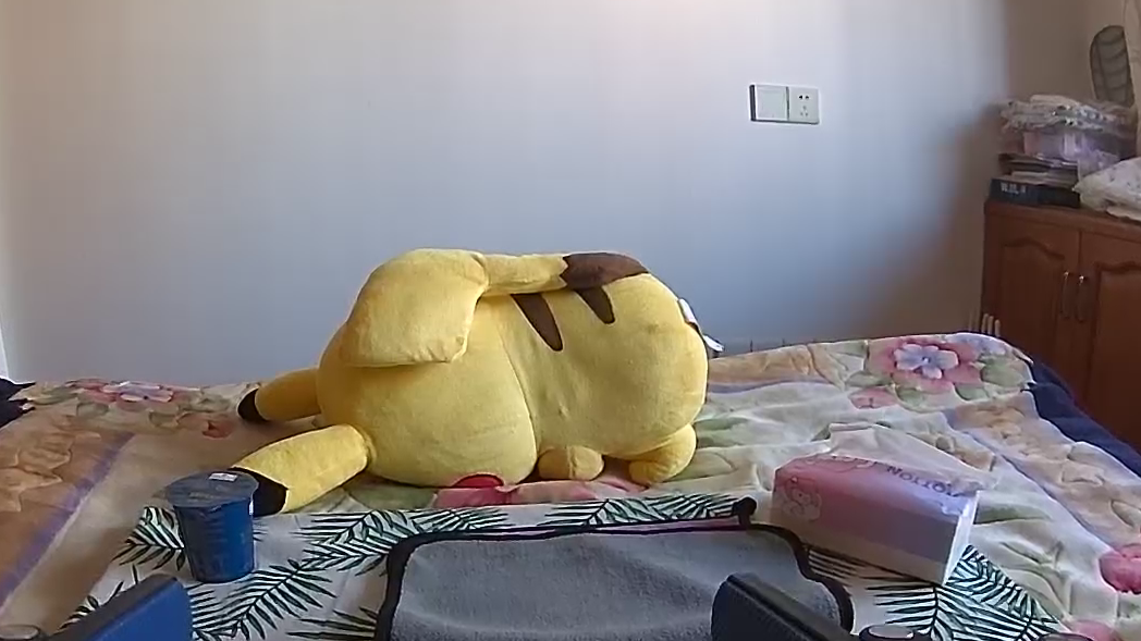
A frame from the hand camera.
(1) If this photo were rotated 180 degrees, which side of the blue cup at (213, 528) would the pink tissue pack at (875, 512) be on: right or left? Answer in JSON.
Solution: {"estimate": "left"}
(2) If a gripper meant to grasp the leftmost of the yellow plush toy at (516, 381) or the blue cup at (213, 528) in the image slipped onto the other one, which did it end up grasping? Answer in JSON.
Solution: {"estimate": "the yellow plush toy"}
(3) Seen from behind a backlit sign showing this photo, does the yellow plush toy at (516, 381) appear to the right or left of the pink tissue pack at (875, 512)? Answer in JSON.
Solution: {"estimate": "right"}
